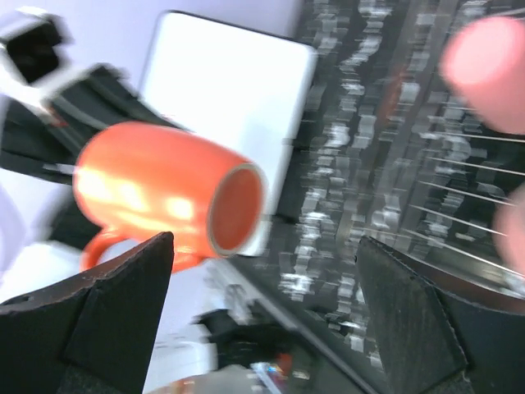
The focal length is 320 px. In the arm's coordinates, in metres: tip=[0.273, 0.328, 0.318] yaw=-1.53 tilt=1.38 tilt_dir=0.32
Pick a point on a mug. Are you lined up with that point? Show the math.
Mug: at (148, 180)
Spot straight below the gripper: (520, 281)
Offset right in the picture ≈ -0.043 m
Offset up in the picture ≈ 0.038 m
Picture right, in the arm's axes = (cos(yaw), sin(yaw)) = (cos(-1.53), sin(-1.53)) = (0.041, -0.999)
Picture up, in the arm's axes = (-sin(yaw), cos(yaw)) = (0.999, 0.041)
Move = offset right × picture right + offset up × picture up = -0.043 × (0.041, -0.999) + 0.038 × (0.999, 0.041) = (0.036, 0.045) m
Target = tip + move = (0.273, 0.328) + (0.036, 0.045) = (0.309, 0.373) m
Distance to move = √(0.036² + 0.045²) = 0.058 m
Lined up (within 0.02 m)? 0.058 ≥ 0.02, so no
